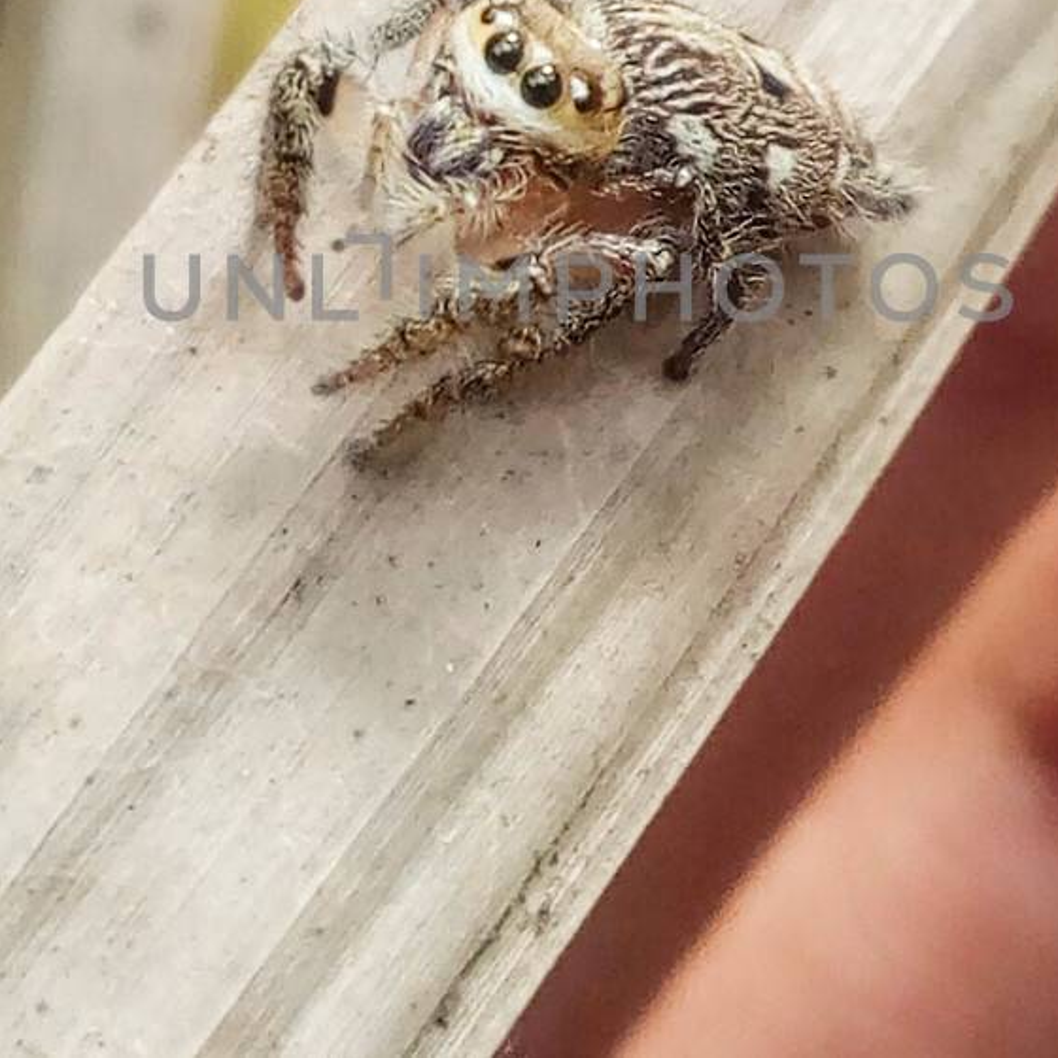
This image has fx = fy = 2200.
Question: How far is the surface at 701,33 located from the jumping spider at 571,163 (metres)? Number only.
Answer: 0.004

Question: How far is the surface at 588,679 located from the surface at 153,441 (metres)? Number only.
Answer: 0.009

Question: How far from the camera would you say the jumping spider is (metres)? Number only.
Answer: 0.042

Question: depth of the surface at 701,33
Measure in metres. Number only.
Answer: 0.041

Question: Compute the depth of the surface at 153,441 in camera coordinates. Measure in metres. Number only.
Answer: 0.038

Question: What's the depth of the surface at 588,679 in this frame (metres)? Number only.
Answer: 0.038

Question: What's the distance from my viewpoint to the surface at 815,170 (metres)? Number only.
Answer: 0.040

